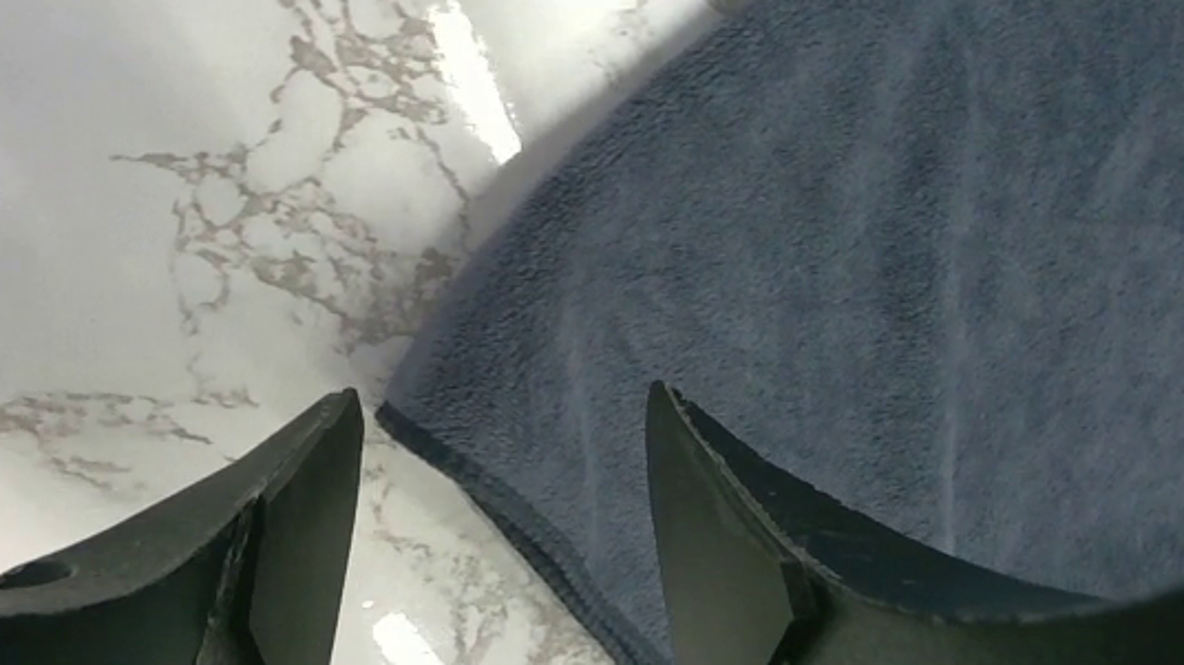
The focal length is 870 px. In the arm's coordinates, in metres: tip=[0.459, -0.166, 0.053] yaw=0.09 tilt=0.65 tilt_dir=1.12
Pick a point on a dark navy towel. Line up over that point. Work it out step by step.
Dark navy towel: pixel (891, 224)
Where the gripper would land: (449, 344)
Gap right in the picture ≈ 0.120 m
Gap up in the picture ≈ 0.011 m
Picture right, in the arm's axes = (cos(yaw), sin(yaw)) = (cos(0.09), sin(0.09)) = (0.996, 0.090)
Picture up, in the arm's axes = (-sin(yaw), cos(yaw)) = (-0.090, 0.996)
Move = gap right × picture right + gap up × picture up = 0.120 × (0.996, 0.090) + 0.011 × (-0.090, 0.996) = (0.119, 0.022) m
Goal = tip + move = (0.459, -0.166) + (0.119, 0.022) = (0.578, -0.144) m
Distance to move = √(0.119² + 0.022²) = 0.121 m
Already lined up (within 0.02 m)? 0.121 ≥ 0.02, so no
